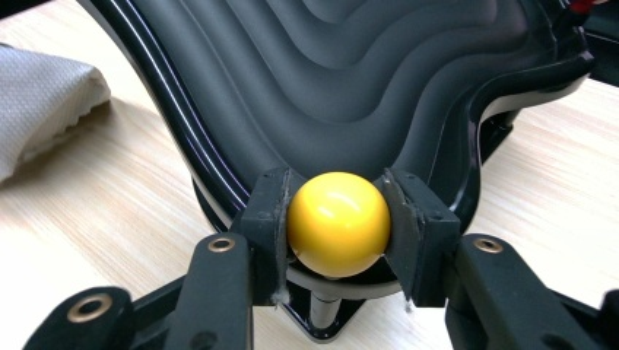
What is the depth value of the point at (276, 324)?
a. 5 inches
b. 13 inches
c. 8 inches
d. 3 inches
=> c
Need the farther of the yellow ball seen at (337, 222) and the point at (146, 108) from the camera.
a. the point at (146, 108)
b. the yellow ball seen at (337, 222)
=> a
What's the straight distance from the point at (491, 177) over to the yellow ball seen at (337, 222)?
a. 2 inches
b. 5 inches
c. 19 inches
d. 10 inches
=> d
